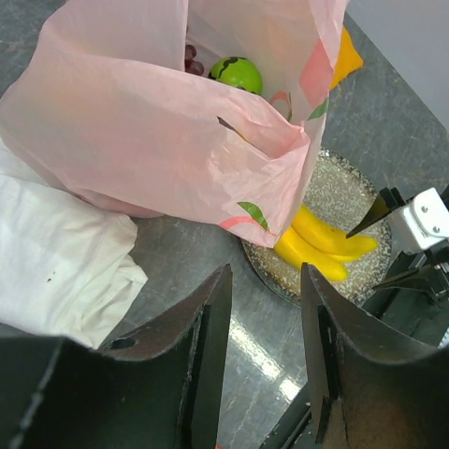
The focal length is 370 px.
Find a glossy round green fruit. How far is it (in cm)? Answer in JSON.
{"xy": [236, 73], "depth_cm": 51.7}
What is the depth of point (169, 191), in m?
0.33
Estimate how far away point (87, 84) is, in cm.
32.7
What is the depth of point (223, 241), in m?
0.52
